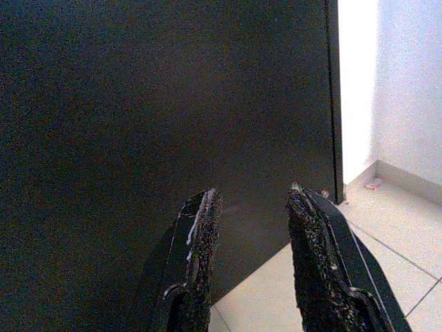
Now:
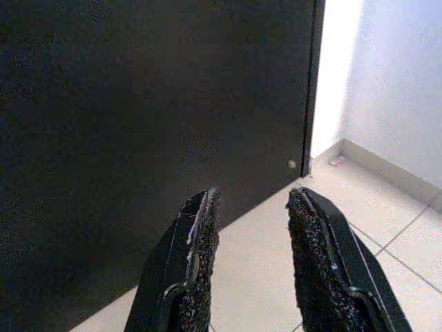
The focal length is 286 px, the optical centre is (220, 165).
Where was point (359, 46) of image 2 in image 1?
[383, 69]
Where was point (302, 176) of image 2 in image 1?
[337, 203]
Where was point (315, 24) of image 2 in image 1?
[334, 58]
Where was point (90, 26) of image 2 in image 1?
[119, 104]
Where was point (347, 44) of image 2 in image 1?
[370, 69]
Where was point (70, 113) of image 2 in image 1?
[106, 181]
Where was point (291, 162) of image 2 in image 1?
[323, 192]
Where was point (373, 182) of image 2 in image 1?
[416, 204]
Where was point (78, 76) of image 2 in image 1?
[111, 148]
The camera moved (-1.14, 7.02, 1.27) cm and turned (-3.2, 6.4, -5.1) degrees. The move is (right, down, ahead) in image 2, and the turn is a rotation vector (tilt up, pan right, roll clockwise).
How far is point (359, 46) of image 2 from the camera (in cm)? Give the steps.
Same point in image 1: (383, 69)
Lens distortion: small
With the camera's turn undone = (383, 69) rotated by (3.2, -6.4, 5.1) degrees = (354, 70)
Parallax in y = 70 - 46 = 24 px
Pixels from centre = 70 - 165 = -95 px
Depth = (focal length * move down - pixels from centre * move ahead) / parallax = (286 * 7.02 - (-95) * 1.27) / 24 = (2007.72 - (-120.65)) / 24 = 2128.37 / 24 = 88.7 cm
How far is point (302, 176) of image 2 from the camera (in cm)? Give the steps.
Same point in image 1: (337, 203)
Lens distortion: small
With the camera's turn undone = (337, 203) rotated by (3.2, -6.4, 5.1) degrees = (298, 194)
Parallax in y = 194 - 176 = 18 px
Pixels from centre = 194 - 165 = 29 px
Depth = (focal length * move down - pixels from centre * move ahead) / parallax = (286 * 7.02 - 29 * 1.27) / 18 = (2007.72 - 36.83) / 18 = 1970.89 / 18 = 109.5 cm
